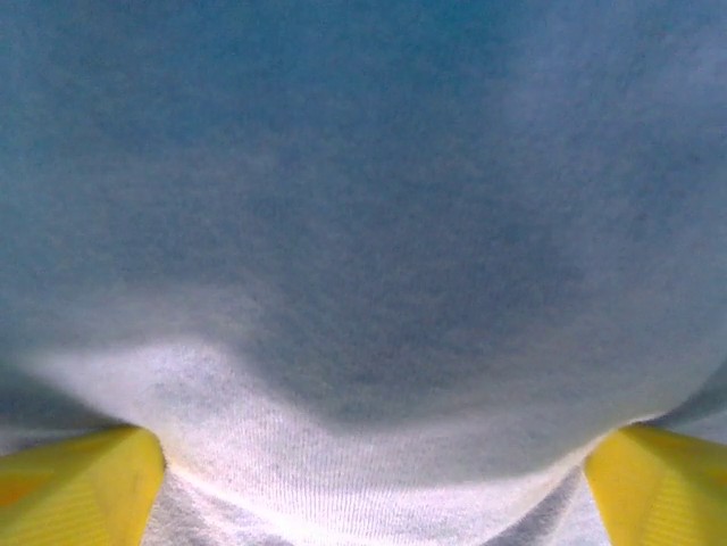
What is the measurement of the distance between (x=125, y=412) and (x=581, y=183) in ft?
0.294

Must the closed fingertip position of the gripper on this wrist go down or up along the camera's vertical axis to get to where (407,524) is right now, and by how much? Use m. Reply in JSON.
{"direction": "down", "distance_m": 0.022}

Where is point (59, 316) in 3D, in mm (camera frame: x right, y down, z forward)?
(-51, 6, 73)

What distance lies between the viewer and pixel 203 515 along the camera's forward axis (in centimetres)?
10.5

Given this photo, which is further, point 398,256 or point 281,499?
point 281,499

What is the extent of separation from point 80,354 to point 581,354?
0.285 feet

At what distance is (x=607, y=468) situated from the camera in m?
0.085

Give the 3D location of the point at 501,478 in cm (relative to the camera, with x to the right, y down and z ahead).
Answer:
(2.8, 4.1, 9.1)

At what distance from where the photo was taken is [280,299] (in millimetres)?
71

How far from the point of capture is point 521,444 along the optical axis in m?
0.085

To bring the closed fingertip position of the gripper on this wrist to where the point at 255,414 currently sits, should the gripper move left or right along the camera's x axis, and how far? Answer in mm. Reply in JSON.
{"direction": "left", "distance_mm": 21}

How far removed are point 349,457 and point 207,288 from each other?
0.041 m

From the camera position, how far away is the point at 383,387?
0.076 meters

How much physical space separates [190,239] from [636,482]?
85 millimetres

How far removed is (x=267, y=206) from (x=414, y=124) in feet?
0.080

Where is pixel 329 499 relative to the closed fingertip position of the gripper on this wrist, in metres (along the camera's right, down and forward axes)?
(-0.009, 0.012, -0.001)

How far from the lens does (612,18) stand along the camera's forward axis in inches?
2.21

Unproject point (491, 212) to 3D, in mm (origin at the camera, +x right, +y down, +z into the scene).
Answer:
(19, -10, 66)

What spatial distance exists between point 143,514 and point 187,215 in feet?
0.206

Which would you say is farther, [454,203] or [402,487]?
[402,487]

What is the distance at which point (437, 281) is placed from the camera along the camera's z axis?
0.070 meters

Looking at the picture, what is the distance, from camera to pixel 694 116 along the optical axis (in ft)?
0.201

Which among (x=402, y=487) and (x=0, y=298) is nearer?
(x=0, y=298)

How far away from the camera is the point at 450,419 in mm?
80

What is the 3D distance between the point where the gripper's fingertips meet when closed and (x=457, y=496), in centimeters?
2.2
